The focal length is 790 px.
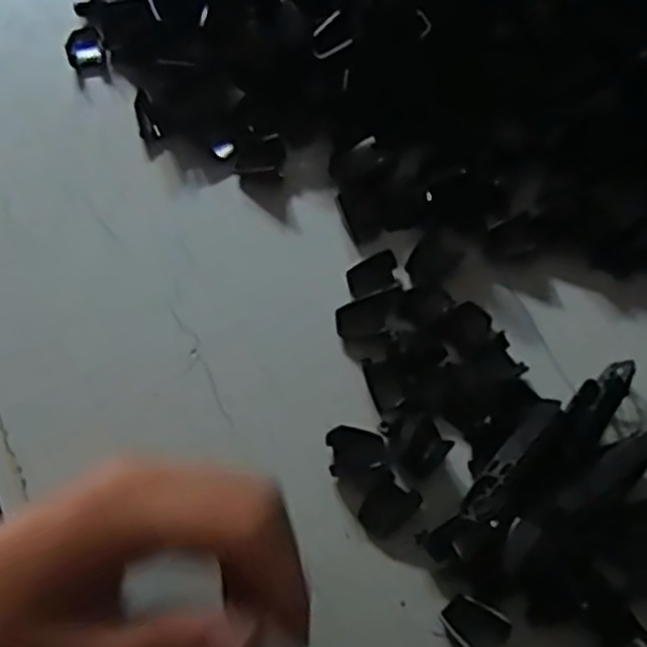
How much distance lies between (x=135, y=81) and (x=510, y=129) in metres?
0.18

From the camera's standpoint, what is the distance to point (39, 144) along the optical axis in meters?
0.36

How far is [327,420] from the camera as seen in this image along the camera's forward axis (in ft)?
1.05

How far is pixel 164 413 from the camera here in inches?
12.42

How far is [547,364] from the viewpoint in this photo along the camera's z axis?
346 mm

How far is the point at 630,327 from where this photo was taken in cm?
36.0

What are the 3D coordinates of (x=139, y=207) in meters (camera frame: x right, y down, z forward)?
(-0.085, -0.053, 0.358)

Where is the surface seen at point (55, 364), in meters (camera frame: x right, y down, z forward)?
(-0.113, 0.017, 0.322)

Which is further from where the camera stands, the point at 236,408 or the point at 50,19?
the point at 50,19

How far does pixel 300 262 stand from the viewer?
0.35 m

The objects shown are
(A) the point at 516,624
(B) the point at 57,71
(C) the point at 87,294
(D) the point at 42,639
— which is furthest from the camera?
(B) the point at 57,71

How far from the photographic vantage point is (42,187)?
355 mm

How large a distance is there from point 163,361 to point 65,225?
81 millimetres

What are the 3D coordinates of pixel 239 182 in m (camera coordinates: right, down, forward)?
(-0.040, -0.065, 0.367)

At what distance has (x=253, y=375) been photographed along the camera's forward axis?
0.33 meters

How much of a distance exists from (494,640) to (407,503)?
5.8 centimetres

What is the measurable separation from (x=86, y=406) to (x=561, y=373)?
20.0cm

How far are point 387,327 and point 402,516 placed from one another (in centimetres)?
7.8

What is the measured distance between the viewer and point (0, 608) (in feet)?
0.69

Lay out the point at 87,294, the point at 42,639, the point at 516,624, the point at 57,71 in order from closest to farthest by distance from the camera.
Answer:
the point at 42,639
the point at 516,624
the point at 87,294
the point at 57,71

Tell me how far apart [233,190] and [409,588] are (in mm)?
191
